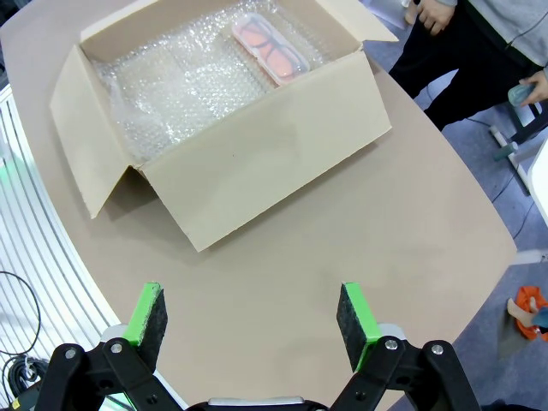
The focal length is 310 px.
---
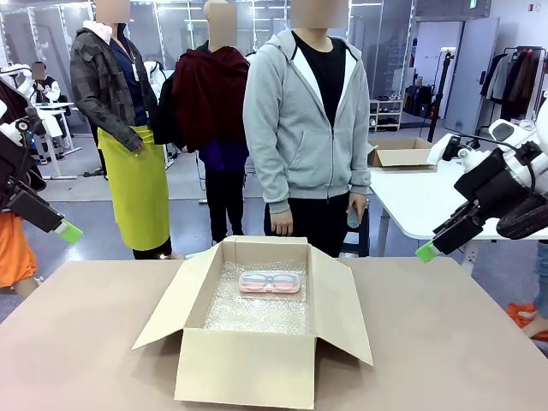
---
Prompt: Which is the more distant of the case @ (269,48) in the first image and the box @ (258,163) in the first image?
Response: The case

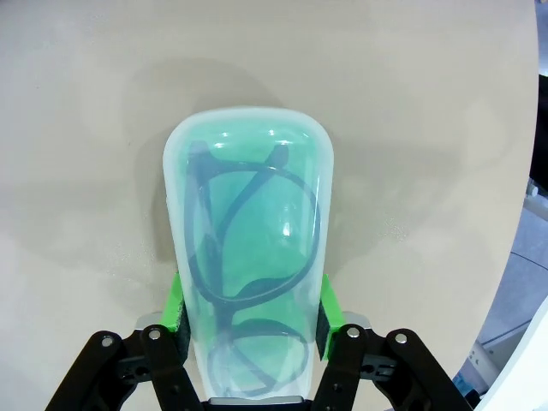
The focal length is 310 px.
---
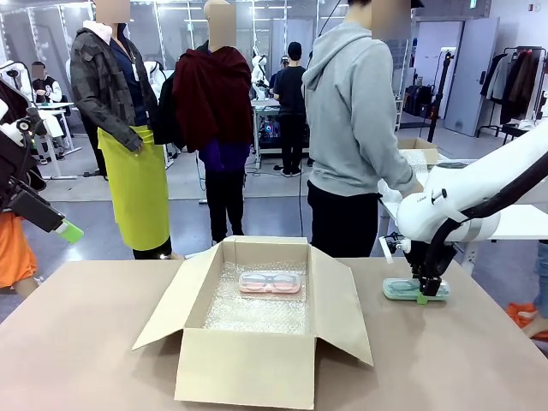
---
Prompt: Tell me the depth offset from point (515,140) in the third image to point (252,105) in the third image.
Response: -2.5 centimeters

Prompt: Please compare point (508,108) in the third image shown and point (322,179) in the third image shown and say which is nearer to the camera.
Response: Point (322,179) in the third image shown

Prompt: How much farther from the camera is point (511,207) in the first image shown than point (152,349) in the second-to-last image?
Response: 136.9 centimeters

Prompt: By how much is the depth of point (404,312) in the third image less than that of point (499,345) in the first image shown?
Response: 111.3 centimeters

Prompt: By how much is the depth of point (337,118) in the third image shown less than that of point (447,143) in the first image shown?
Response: 35.9 centimeters

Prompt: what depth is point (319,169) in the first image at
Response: 41.7 centimeters

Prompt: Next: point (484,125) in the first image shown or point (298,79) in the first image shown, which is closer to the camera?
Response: Point (298,79) in the first image shown

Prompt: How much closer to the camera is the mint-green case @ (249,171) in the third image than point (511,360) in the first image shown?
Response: 118.5 centimeters

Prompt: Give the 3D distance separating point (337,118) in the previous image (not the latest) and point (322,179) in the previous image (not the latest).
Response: 4.0 centimeters

